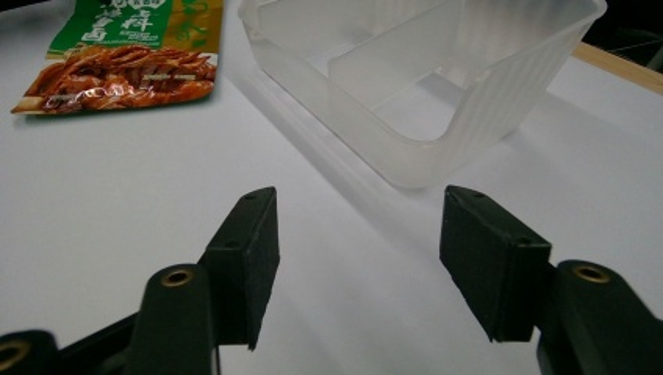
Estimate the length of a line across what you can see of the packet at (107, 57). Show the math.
Physical span ≈ 16.4 cm
Endpoints: (46, 57), (218, 57)
Span in the image = 218 - 46 = 172 px
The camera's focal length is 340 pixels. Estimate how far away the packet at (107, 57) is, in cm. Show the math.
Depth = focal length · physical span / span in the image = 340 · 16.4 / 172 = 32.4 cm
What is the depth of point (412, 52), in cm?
26.3
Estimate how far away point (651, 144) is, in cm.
25.3
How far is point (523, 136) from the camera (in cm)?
25.8
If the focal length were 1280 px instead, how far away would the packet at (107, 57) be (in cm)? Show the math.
Depth = focal length · physical span / span in the image = 1280 · 16.4 / 172 = 122.0 cm
